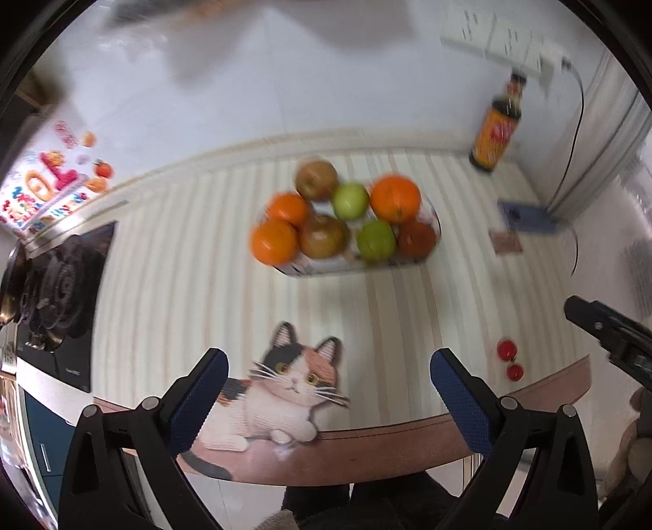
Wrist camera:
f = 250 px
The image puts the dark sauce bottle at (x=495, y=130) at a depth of 33.0 centimetres.
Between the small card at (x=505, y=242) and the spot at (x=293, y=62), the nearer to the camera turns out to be the spot at (x=293, y=62).
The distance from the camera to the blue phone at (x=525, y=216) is 38.1 centimetres.
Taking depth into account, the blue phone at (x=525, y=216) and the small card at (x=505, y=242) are 10.4 centimetres apart.
